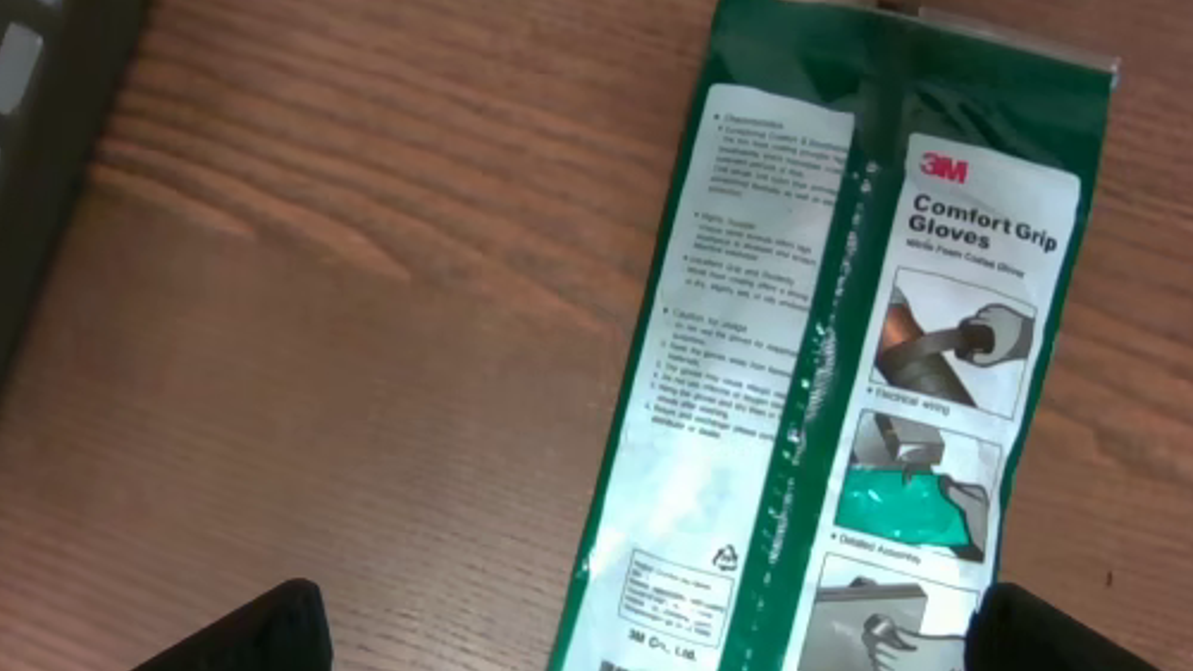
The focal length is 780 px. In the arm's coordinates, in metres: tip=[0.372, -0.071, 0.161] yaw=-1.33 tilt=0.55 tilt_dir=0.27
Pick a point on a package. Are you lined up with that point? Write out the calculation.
Package: at (886, 173)
Spot straight below the gripper: (647, 502)
Error right in the image ~ 0.078 m
Error up in the image ~ 0.108 m
Image right, in the arm's axes = (cos(yaw), sin(yaw)) = (cos(-1.33), sin(-1.33)) = (0.238, -0.971)
Image up, in the arm's axes = (-sin(yaw), cos(yaw)) = (0.971, 0.238)
Move = error right * image right + error up * image up = 0.078 * (0.238, -0.971) + 0.108 * (0.971, 0.238) = (0.123, -0.050) m
Goal = tip + move = (0.372, -0.071) + (0.123, -0.050) = (0.495, -0.121) m
Length of the move = sqrt(0.123**2 + (-0.050)**2) = 0.133 m
Lined up (within 0.02 m)? 0.133 >= 0.02, so no
